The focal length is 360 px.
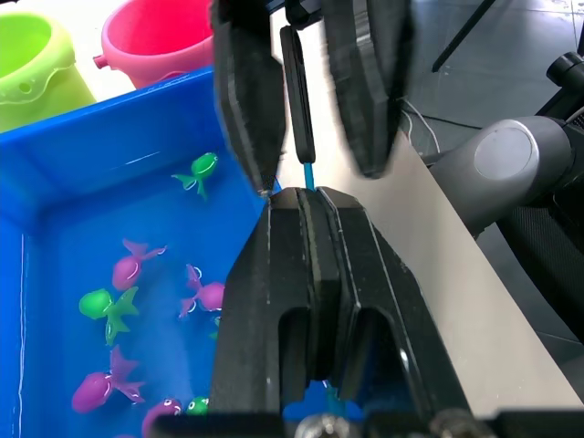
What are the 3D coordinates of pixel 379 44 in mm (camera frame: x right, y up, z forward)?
(20, 41, 82)

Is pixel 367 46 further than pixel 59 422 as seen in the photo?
No

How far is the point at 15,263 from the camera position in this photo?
0.244 m

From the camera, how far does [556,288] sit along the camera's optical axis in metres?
0.436

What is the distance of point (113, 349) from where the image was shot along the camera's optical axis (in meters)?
0.221

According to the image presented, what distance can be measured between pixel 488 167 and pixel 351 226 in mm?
379

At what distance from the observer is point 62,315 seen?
0.236 metres

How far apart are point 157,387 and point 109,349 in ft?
0.134

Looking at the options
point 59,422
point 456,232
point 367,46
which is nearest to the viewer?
point 367,46

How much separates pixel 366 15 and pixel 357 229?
5.3 cm

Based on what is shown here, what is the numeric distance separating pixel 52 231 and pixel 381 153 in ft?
0.934

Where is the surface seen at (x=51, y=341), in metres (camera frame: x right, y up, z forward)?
(-0.155, -0.078, 0.226)

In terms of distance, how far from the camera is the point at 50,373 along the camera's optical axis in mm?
215

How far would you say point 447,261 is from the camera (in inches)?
10.51

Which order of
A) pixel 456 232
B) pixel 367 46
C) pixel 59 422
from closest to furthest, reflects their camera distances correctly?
1. pixel 367 46
2. pixel 59 422
3. pixel 456 232

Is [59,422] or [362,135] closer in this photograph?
[362,135]

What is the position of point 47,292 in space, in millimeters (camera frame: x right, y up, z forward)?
(-171, -51, 246)

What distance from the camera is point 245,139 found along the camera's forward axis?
0.101m

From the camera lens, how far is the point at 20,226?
0.258m

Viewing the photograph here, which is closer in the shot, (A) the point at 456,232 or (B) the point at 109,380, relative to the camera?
(B) the point at 109,380

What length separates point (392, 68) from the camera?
81 millimetres

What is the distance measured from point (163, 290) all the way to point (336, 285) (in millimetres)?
207

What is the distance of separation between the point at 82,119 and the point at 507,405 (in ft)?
1.114
